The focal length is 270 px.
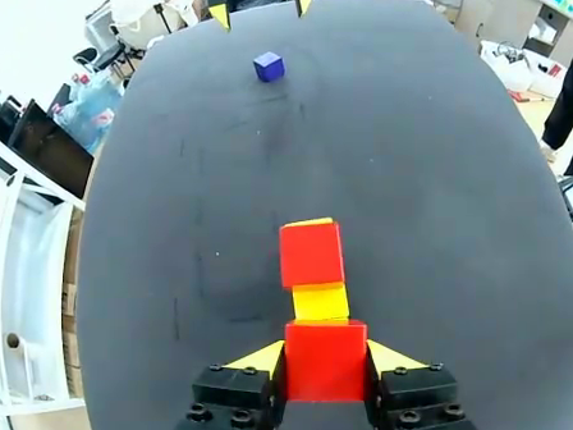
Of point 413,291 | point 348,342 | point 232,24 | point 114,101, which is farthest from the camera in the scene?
point 114,101

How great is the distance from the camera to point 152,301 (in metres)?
0.262

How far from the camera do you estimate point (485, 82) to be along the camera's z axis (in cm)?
31.0

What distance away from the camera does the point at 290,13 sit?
0.453 m

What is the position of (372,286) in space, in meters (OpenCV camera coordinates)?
(0.078, 0.064, 0.230)

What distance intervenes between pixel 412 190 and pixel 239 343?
9.15 inches

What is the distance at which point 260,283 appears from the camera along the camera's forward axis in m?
0.250

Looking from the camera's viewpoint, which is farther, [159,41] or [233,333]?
[159,41]

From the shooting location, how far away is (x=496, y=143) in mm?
265

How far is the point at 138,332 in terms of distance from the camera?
251 mm

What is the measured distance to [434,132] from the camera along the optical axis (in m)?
0.284

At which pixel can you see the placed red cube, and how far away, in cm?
(311, 252), 13.0 cm

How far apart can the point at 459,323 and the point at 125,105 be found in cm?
61.5

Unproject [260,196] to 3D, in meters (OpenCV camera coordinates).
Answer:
(-0.028, -0.020, 0.286)

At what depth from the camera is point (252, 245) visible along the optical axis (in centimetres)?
26.7

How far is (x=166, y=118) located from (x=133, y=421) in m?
0.416

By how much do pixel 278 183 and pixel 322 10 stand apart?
0.431 metres

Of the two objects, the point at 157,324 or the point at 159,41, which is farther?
the point at 159,41
